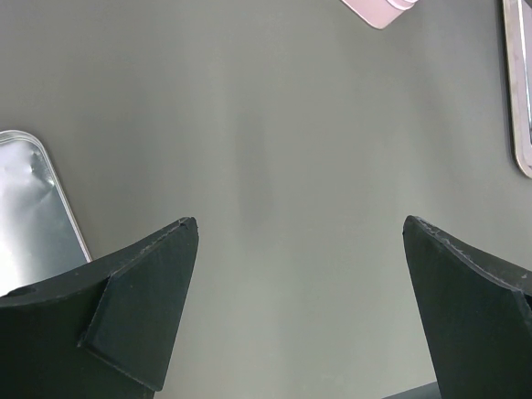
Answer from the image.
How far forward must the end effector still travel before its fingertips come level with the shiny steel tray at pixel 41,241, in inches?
2.4 in

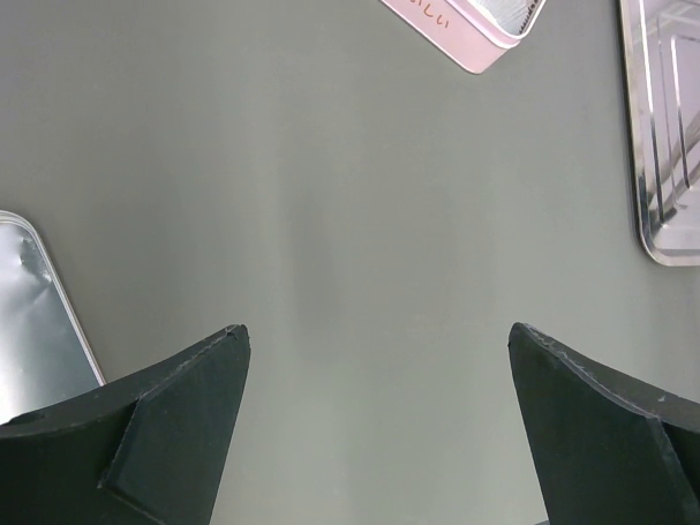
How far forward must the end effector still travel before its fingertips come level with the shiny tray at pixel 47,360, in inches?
2.1 in

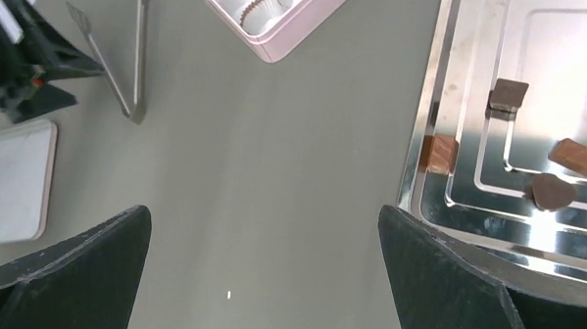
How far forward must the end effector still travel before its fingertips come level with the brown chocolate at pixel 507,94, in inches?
7.9 in

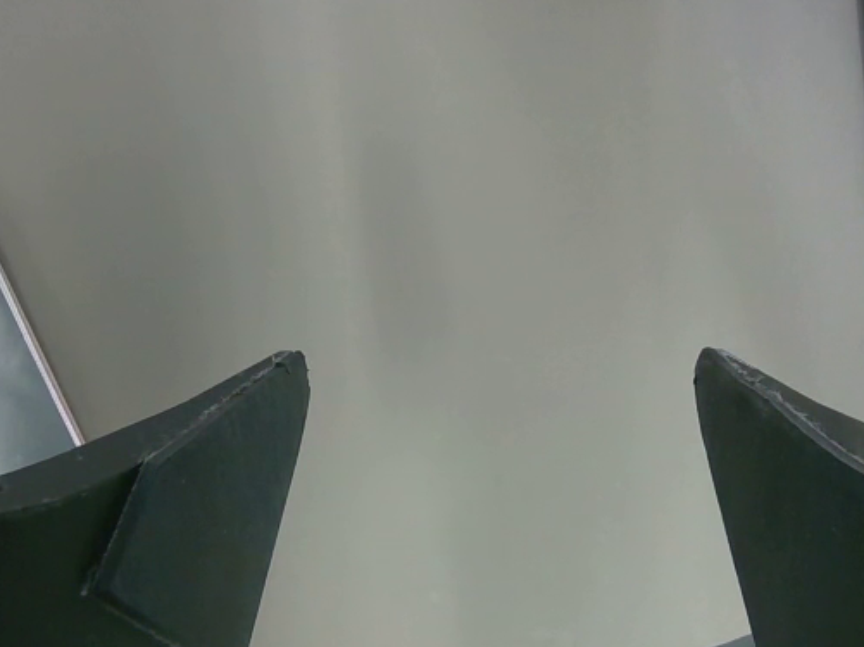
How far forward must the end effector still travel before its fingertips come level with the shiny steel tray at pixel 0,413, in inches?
1.8 in

